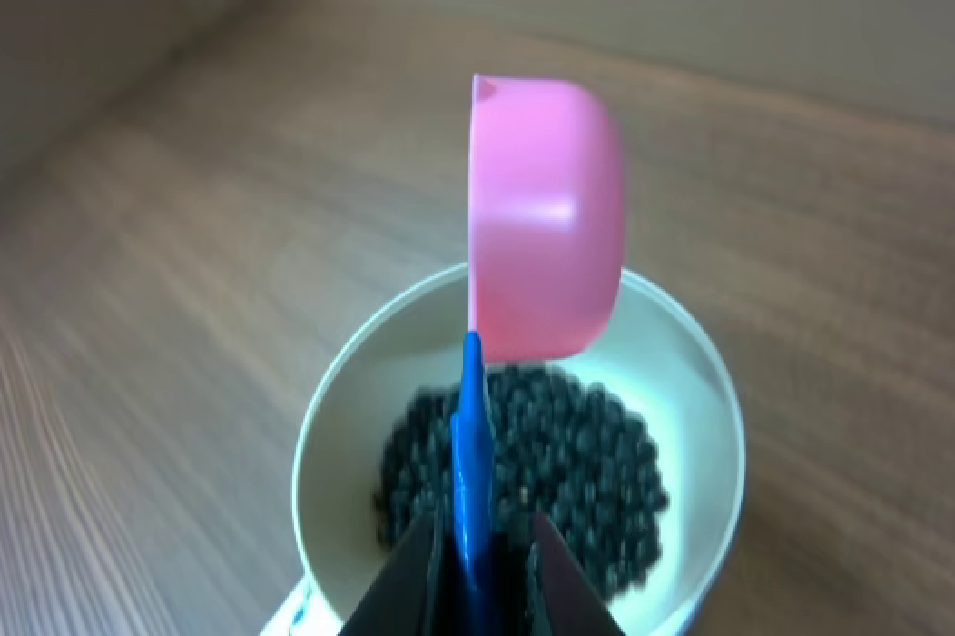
Rotating the image by a full turn, which half holds the white bowl at [656, 362], left or right?
right
Which side of the white bowl at [656, 362] would you tap to send it away from the middle of the picture, right or left?
left
